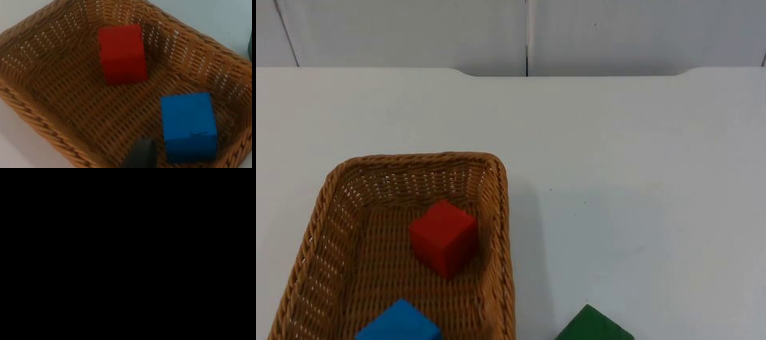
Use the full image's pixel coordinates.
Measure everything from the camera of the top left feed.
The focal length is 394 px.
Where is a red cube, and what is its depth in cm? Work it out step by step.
Pixel: (122, 53)
Edge pixels: (118, 25), (125, 84)
Size in the image = sqrt((125 - 118)^2 + (84 - 25)^2) = 59 px
Actual size ≈ 6.9 cm
Depth = focal length * actual size / size in the image = 394 * 6.9 / 59 = 46.1 cm
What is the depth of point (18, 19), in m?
0.556
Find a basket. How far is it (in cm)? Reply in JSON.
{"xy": [35, 87], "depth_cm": 46.9}
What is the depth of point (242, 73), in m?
0.422
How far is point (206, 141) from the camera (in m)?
0.376
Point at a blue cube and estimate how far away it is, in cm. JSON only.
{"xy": [189, 125], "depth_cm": 37.6}
